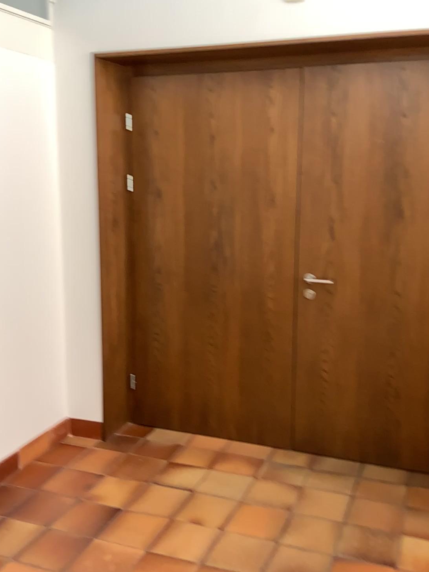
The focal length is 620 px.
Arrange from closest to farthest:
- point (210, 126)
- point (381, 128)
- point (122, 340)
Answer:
point (381, 128) < point (210, 126) < point (122, 340)

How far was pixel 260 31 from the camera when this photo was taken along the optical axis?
2.98m

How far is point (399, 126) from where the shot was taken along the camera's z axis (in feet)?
10.1

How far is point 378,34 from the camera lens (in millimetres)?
2801

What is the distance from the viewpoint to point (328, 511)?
9.72 feet

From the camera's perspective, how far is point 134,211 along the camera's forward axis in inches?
145

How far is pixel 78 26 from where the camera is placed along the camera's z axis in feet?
10.9

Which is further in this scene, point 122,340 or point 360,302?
point 122,340

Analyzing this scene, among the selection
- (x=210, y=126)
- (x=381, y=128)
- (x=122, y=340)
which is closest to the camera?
(x=381, y=128)

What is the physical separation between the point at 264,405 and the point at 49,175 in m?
1.80

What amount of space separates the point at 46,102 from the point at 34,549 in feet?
7.46

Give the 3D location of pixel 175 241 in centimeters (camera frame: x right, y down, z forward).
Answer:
(-23, -26, 362)

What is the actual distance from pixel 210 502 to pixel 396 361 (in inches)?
47.2

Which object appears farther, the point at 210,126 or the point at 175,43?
the point at 210,126

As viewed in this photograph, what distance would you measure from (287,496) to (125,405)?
126 cm

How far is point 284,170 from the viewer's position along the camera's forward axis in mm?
3324

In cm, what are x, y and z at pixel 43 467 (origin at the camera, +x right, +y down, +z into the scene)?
(-91, 96, 335)

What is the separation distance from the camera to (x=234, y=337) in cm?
360

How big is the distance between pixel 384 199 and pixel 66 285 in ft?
6.06

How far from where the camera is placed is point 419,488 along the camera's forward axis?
319 cm

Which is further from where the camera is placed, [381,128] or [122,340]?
[122,340]

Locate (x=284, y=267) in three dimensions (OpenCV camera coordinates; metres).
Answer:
(0.38, -0.10, 3.42)

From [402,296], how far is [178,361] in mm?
1357
